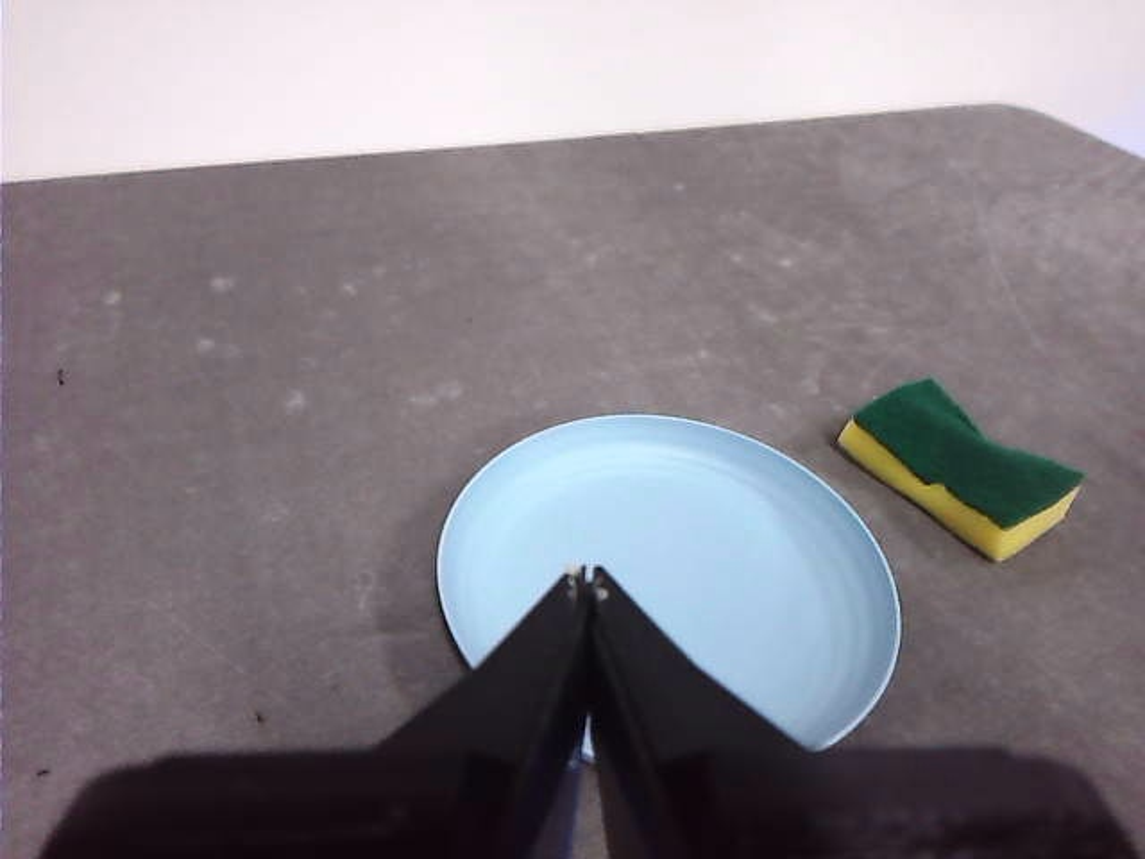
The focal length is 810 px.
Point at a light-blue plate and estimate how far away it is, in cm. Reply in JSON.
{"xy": [754, 564], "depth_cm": 39.6}
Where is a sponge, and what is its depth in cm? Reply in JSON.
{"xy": [999, 496], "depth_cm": 41.3}
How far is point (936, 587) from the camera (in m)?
0.404
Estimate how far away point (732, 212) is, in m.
0.722
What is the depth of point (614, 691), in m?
0.092
